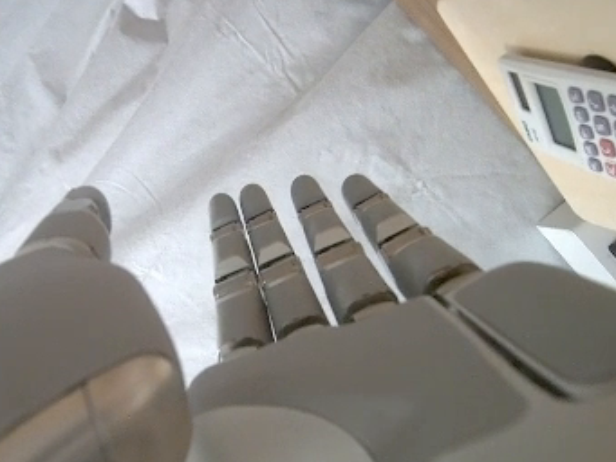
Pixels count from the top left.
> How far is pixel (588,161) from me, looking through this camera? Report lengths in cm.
26.7 cm
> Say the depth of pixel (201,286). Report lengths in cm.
53.9 cm
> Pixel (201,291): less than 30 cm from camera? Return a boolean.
false
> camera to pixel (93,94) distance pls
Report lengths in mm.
505 mm
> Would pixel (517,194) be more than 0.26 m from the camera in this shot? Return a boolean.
true
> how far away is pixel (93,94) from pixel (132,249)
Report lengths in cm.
20.6 cm
